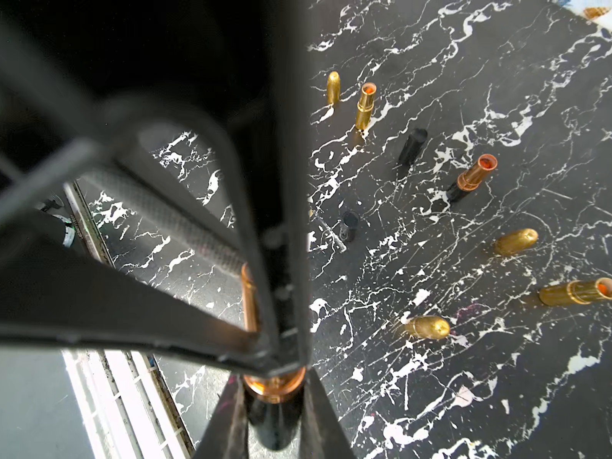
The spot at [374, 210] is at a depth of 33.1 cm.
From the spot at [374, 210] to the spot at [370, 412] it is 20.5 cm.
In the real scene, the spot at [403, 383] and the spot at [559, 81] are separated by 40.2 cm, point to point.
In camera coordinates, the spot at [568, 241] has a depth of 30.9 cm.
